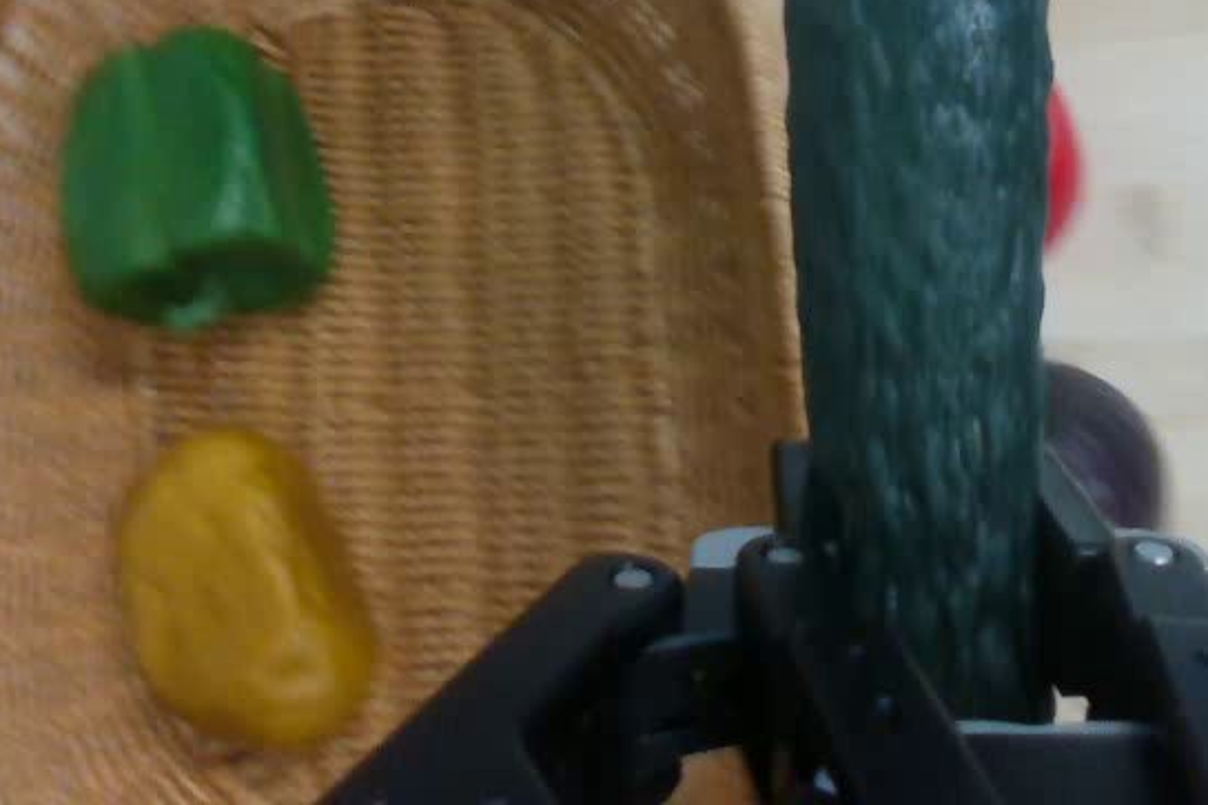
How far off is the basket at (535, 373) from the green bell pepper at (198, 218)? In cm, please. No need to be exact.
roughly 11 cm
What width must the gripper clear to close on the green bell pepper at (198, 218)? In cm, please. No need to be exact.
roughly 8 cm
